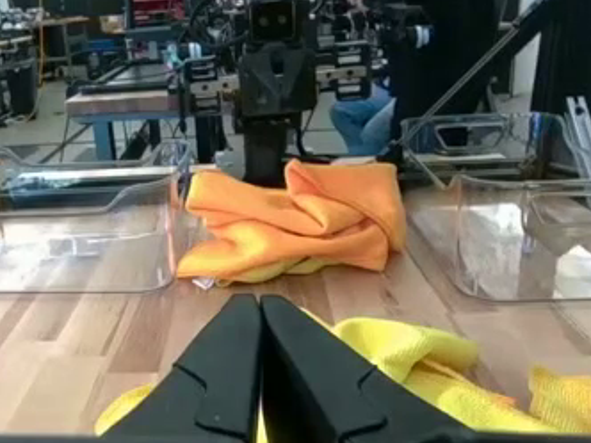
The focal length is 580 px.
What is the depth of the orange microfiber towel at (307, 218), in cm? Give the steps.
True size: about 18.3 cm
Edge pixels: (206, 227), (403, 210)
Size in pixels = sqrt((403 - 206)^2 + (227 - 210)^2) = 198 px
Distance = focal length * true size / size in pixels = 580 * 18.3 / 198 = 53.6 cm
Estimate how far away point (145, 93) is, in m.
1.860
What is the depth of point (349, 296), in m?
0.503
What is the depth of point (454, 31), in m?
1.614
